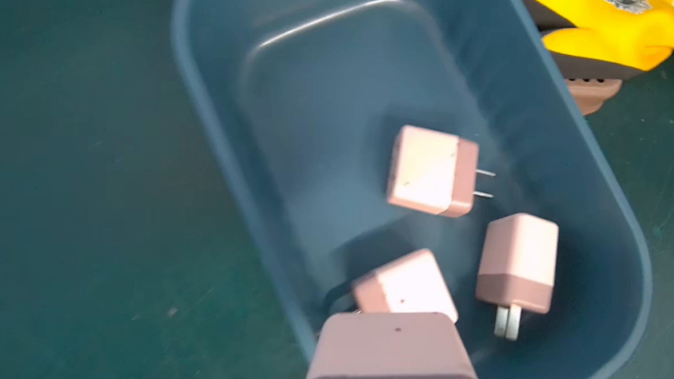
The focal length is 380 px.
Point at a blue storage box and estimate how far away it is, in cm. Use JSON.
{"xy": [354, 27], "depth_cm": 23.8}
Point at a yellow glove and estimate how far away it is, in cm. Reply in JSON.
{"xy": [617, 8], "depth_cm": 24.0}
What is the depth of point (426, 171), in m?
0.208
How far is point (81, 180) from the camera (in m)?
0.202
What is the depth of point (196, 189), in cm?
21.1
